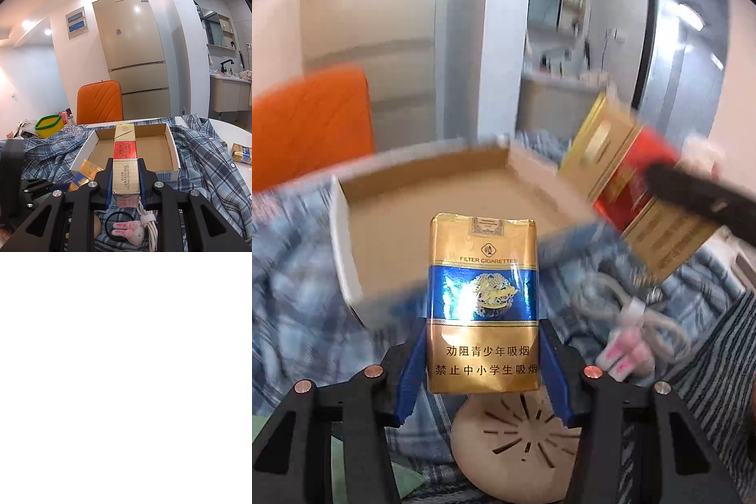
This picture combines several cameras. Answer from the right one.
Question: Would you say point x=652, y=283 is behind the gold-and-blue cigarette pack located at x=484, y=298, depth-wise, from the camera's view? Answer yes or no.
Answer: Yes.

Question: Would you say the open cardboard box located at x=416, y=201 is behind the red pack located at x=635, y=192, depth-wise, from the camera's view? Answer yes or no.
Answer: Yes.

Question: Would you say point x=570, y=151 is behind point x=526, y=144, depth-wise, from the camera's view? Answer yes or no.
Answer: No.

Question: Would you say point x=637, y=232 is behind the round beige disc located at x=518, y=447, depth-wise, from the camera's view? Answer yes or no.
Answer: Yes.

